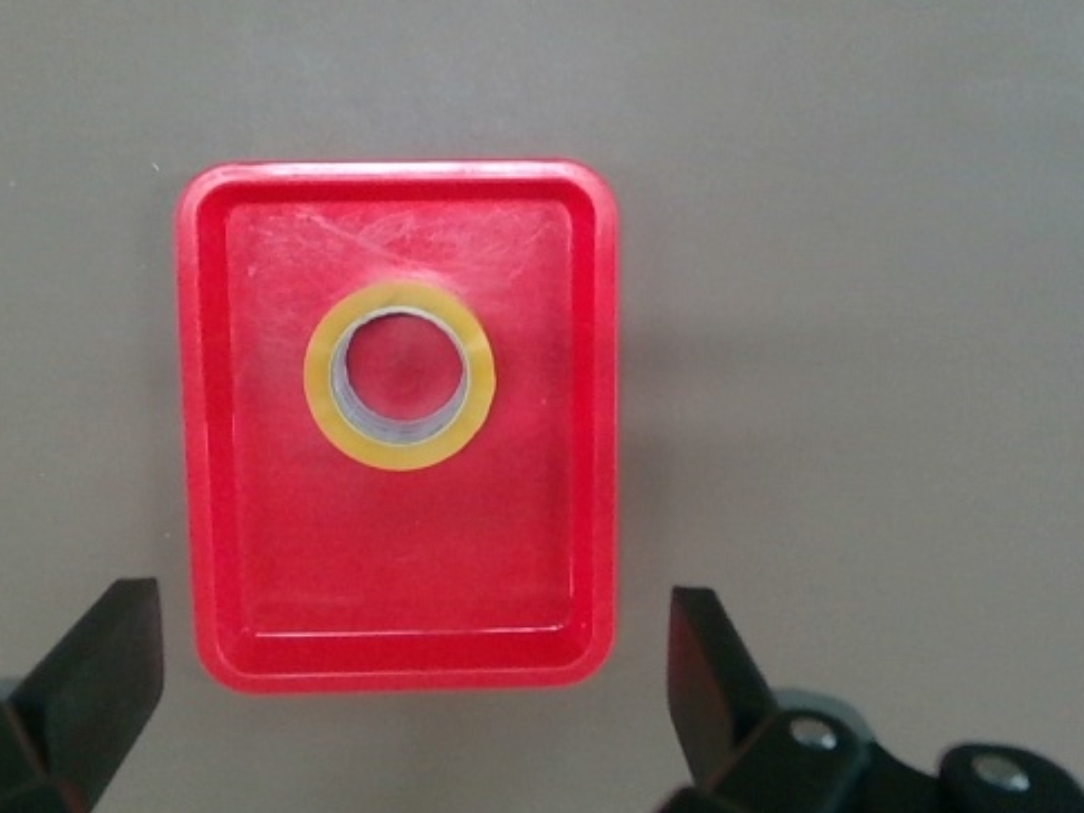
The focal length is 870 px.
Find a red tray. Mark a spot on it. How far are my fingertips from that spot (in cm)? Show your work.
Where the fingertips would meet: pixel (422, 606), depth ≈ 16.4 cm
Red tray: pixel (240, 490), depth ≈ 56.1 cm
Ahead = object depth - fingertip depth = 56.1 - 16.4 = 39.7 cm
Right of the fingertips ≈ -14.5 cm
Down from the fingertips ≈ 6.9 cm
Straight-line distance = √(ahead² + right² + down²) = √(39.7² + (-14.5)² + 6.9²) = 42.8 cm
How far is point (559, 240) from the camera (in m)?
0.553
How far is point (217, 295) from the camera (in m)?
0.539
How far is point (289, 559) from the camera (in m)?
0.568
